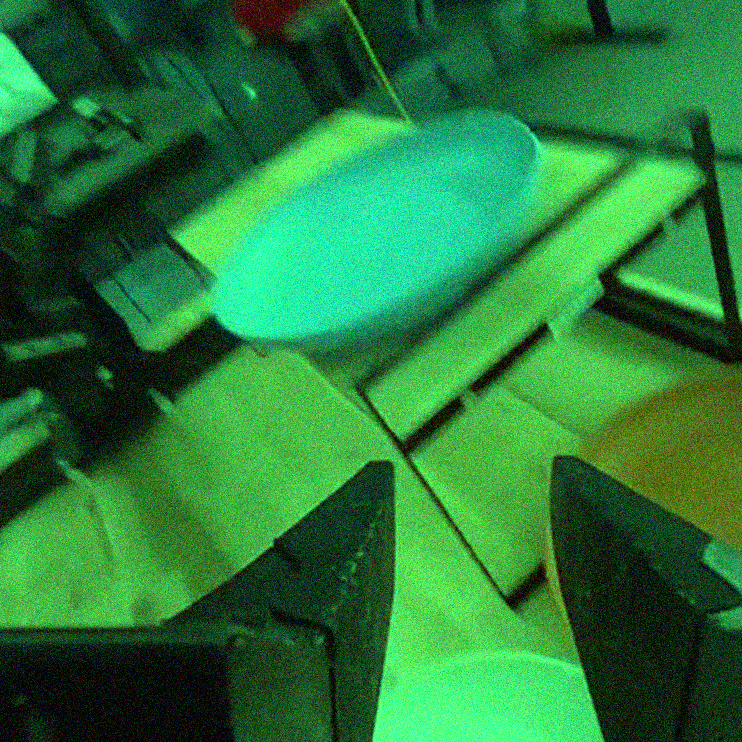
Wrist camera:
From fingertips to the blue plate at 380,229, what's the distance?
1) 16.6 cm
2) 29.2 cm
2) 29.2 cm
